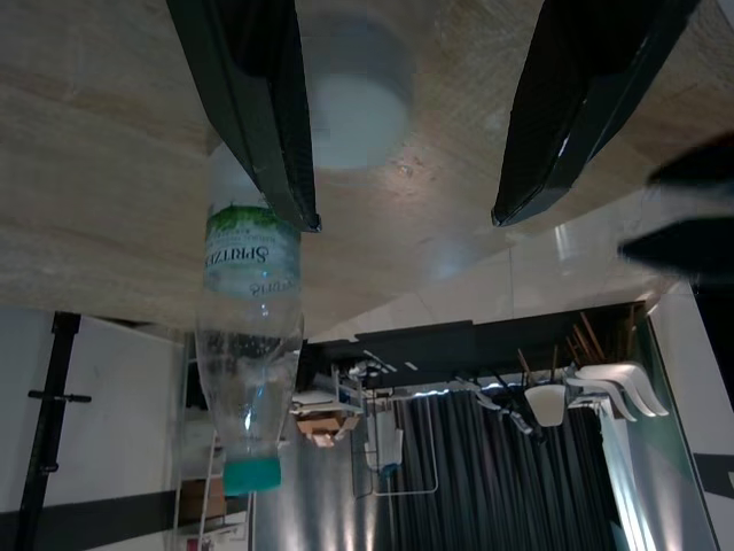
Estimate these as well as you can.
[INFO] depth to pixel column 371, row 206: 37.7 cm
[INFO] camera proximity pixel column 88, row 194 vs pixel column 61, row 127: pixel column 61, row 127
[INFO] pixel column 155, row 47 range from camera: 22.3 cm
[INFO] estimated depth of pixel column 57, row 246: 41.4 cm
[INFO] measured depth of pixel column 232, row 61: 6.2 cm
